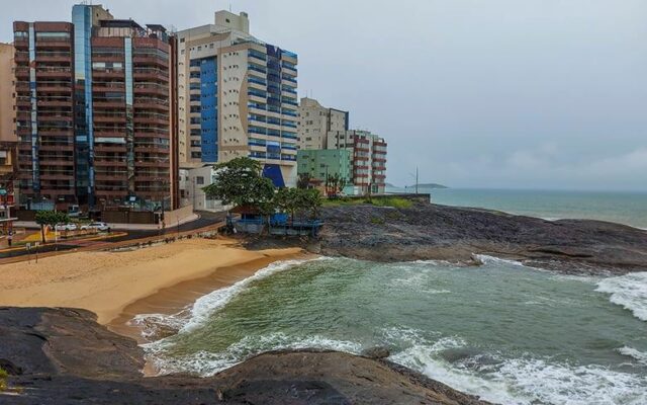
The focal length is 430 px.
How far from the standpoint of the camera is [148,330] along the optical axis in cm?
2362

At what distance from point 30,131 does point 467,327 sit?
251ft

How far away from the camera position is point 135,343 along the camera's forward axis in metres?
21.3

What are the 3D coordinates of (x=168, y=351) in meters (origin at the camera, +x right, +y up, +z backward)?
(-7.50, -7.21, -20.84)

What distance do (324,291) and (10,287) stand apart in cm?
2160

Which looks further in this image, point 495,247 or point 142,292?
point 495,247

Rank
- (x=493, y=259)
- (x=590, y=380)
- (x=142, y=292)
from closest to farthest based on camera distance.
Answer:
(x=590, y=380) → (x=142, y=292) → (x=493, y=259)

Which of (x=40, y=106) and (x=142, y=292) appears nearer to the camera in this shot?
(x=142, y=292)

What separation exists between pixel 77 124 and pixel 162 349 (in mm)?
65643

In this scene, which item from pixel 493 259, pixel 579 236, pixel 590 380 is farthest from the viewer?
pixel 579 236

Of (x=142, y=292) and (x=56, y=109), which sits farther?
(x=56, y=109)

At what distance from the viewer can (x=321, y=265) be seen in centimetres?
4581

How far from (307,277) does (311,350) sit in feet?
62.7

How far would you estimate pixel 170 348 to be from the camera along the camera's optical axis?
21.2 metres

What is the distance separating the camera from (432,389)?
16.8 m

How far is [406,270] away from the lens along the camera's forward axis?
44094 millimetres

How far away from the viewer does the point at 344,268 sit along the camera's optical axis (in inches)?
1756

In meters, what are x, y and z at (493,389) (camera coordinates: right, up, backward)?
(7.06, -7.73, -17.88)

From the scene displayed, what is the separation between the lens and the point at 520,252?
2148 inches

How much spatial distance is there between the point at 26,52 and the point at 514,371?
84880 mm

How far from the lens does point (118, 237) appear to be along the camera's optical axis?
2157 inches

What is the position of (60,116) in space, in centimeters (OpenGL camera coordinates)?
(-4409, 1430, -7219)

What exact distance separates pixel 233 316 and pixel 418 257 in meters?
29.7
